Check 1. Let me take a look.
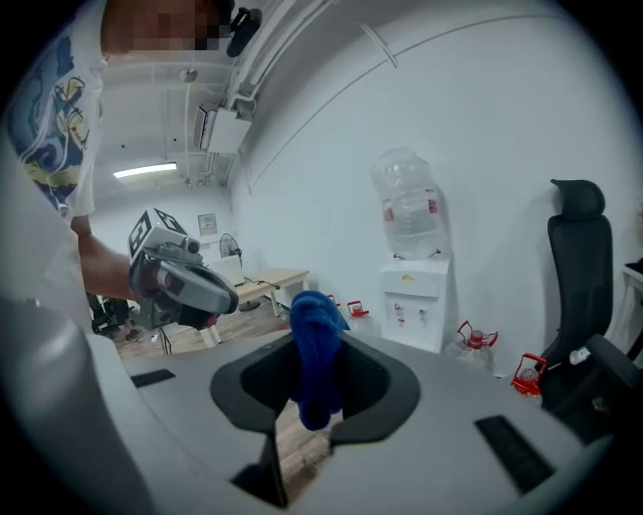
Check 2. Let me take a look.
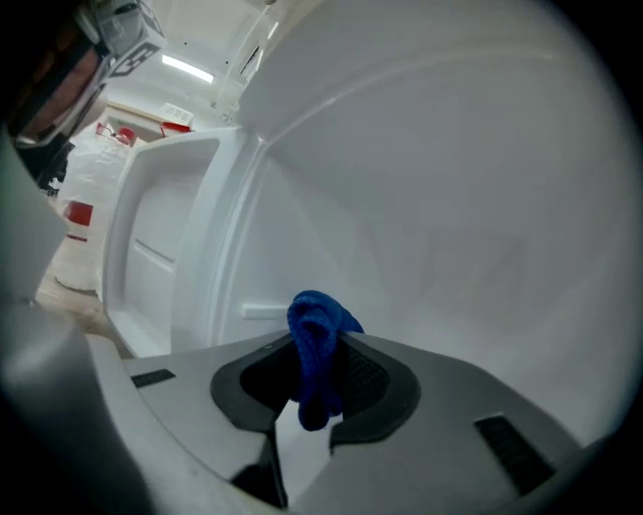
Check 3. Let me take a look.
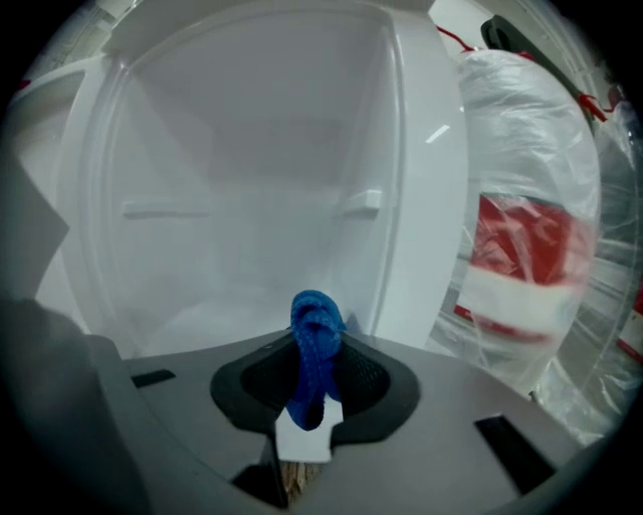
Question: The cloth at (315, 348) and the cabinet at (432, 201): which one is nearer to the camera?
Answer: It's the cabinet.

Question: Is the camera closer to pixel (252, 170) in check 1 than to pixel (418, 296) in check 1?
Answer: No

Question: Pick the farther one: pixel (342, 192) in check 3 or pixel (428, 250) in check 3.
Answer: Pixel (342, 192) in check 3 is further away.

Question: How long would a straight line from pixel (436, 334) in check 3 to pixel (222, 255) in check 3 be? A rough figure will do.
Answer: Roughly 1 ft.

